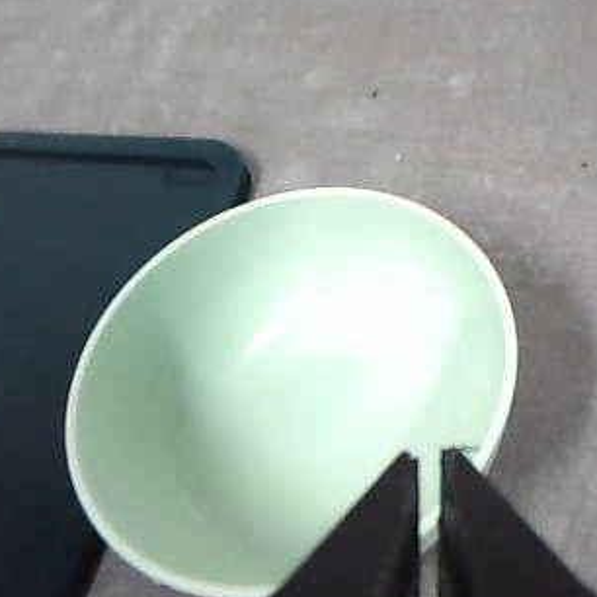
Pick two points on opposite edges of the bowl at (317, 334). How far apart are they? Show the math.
Actual size ≈ 13.7 cm
Edges: (67, 459), (512, 319)
Size in the image = √((512 − 67)² + (459 − 319)²) = 467 px
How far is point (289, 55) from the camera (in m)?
0.433
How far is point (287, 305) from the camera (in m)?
0.339
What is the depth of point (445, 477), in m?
0.116
